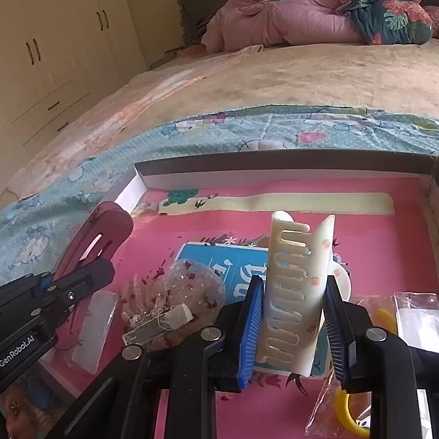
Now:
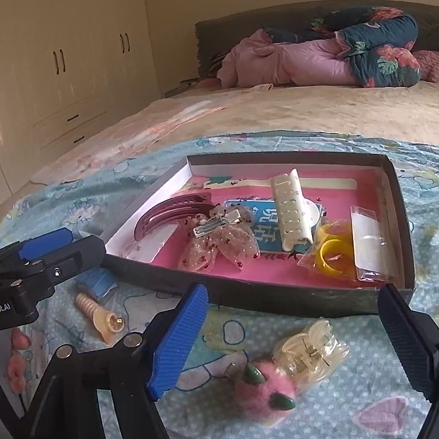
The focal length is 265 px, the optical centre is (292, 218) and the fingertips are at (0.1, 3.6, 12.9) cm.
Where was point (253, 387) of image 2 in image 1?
out of view
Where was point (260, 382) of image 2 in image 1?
out of view
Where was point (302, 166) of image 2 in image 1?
[307, 172]
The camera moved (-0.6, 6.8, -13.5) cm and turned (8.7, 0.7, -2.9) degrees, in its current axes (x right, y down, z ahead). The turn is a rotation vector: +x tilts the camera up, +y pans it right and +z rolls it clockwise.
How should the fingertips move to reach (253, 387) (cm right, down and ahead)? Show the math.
In image 1: out of view, so can't triangulate
Depth by eye ≈ 12.3 cm
Right of the camera ≈ -2.1 cm
Down from the camera ≈ 9.3 cm
Offset = (right, down, depth) − fingertips = (-2.1, 9.3, 12.3) − (0.1, 3.6, 12.9) = (-2.2, 5.7, -0.6) cm
Between the fingers? no
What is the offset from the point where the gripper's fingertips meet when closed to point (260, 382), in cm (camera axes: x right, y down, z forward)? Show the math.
In image 1: out of view, so can't triangulate
Depth by eye ≈ 12.5 cm
Right of the camera ≈ -1.7 cm
Down from the camera ≈ 9.1 cm
Offset = (right, down, depth) − fingertips = (-1.7, 9.1, 12.5) − (0.1, 3.6, 12.9) = (-1.8, 5.5, -0.4) cm
Between the fingers? no
